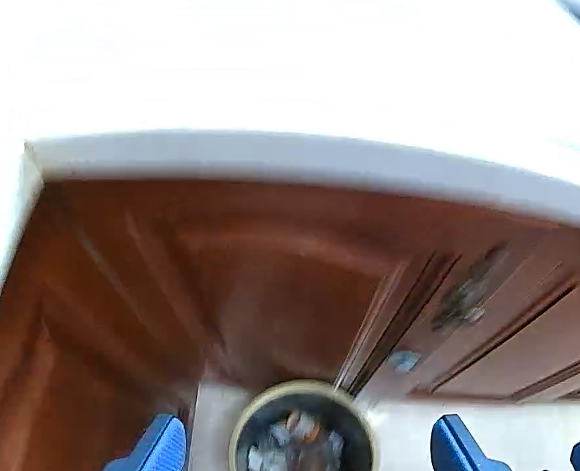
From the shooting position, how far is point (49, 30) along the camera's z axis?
1.014ft

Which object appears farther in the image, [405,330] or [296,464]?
[296,464]

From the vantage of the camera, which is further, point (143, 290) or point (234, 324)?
point (234, 324)

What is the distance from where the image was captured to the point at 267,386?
0.812m

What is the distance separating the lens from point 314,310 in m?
0.430

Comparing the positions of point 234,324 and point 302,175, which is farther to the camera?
point 234,324

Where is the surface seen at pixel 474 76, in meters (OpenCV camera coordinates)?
(0.121, -0.113, 0.241)

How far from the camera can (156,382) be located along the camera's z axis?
1.803ft

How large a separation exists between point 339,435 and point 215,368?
283 millimetres

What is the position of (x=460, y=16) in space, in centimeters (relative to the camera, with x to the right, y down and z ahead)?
(13.9, -19.4, 29.0)

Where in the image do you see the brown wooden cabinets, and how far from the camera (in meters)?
[291, 277], 0.370 meters

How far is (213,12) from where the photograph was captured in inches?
11.34

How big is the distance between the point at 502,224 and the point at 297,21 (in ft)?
0.674

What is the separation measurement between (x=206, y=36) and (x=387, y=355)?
0.452 m

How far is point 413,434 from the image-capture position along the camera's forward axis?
0.782 metres

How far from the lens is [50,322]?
272 mm

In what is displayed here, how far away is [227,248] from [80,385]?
187 mm

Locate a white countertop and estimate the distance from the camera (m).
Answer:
(304, 66), 0.238 m

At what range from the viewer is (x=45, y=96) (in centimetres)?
24.0
